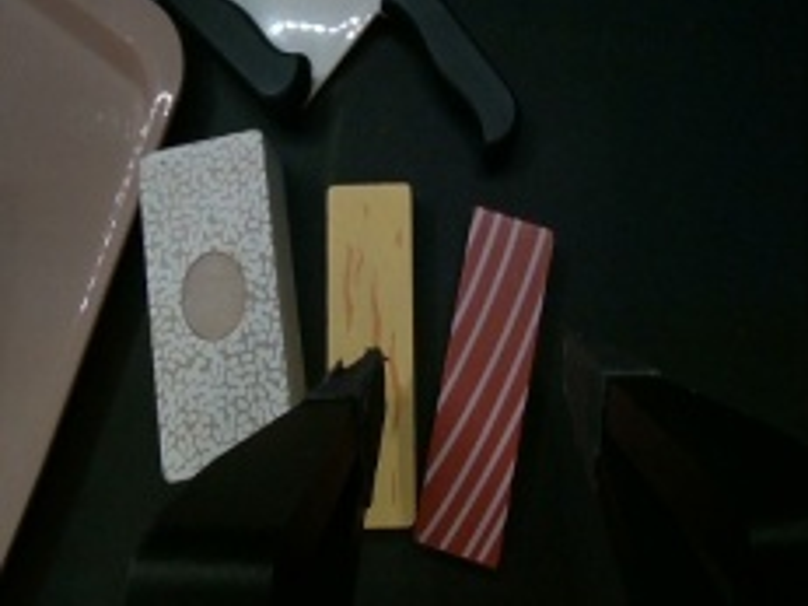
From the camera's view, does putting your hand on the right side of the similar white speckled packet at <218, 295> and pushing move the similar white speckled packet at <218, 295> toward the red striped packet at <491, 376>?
no
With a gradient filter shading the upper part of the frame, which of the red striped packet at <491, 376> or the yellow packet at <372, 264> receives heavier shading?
the yellow packet
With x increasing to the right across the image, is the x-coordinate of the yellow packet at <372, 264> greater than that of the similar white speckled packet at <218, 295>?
yes
